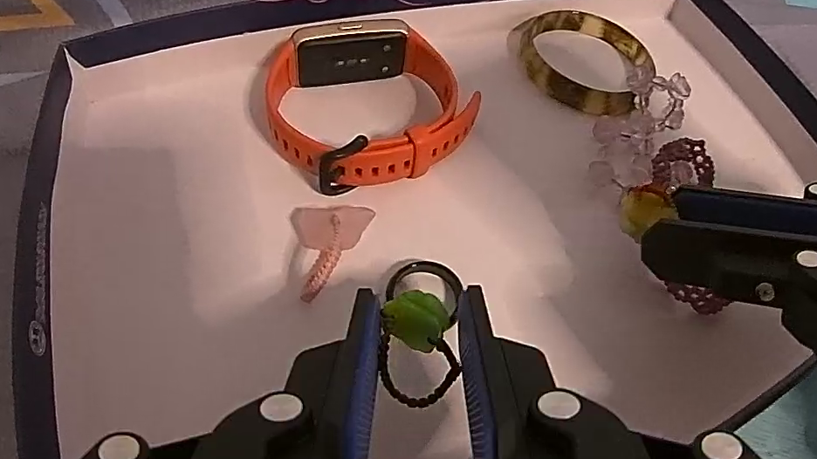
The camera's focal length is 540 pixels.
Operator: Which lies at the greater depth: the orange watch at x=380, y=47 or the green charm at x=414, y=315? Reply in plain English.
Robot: It would be the orange watch.
